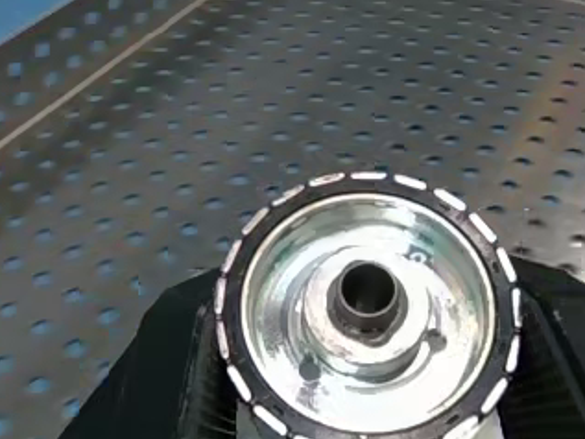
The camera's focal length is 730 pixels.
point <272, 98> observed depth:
327 mm
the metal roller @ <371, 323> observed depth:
86 mm
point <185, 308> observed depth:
90 mm
